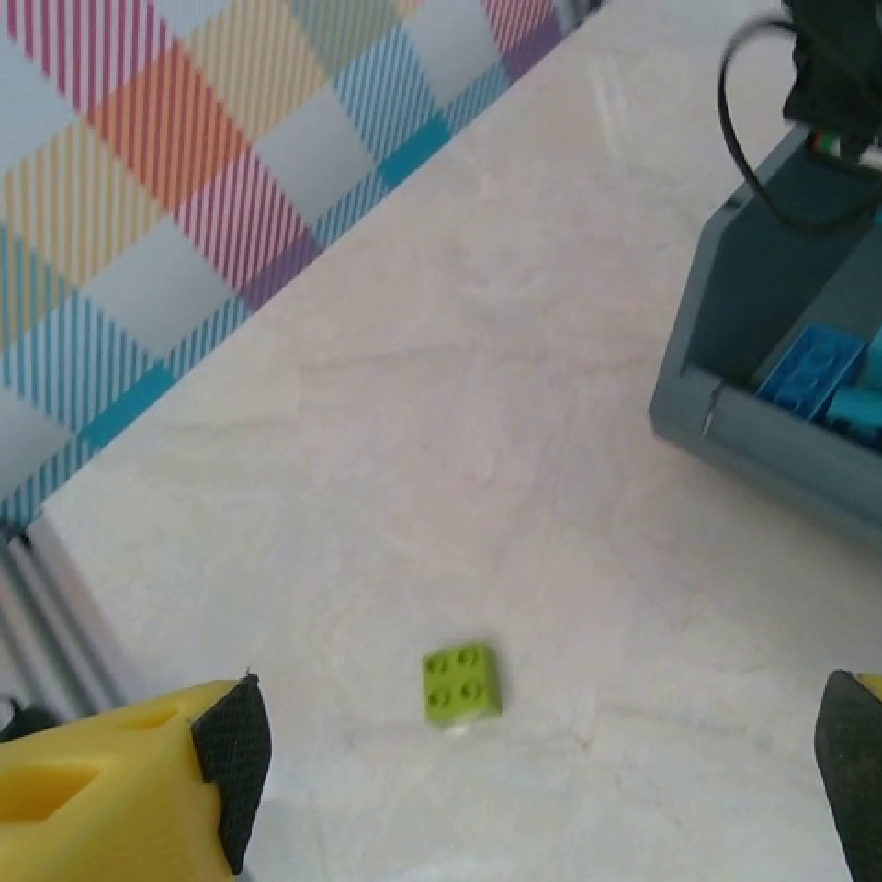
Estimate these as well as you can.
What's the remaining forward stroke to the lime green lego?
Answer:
About 18.2cm
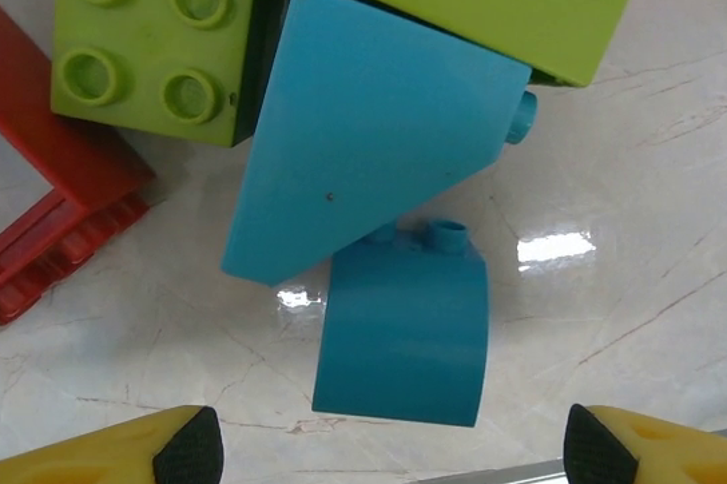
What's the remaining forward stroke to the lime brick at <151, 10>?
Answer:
About 2.5cm
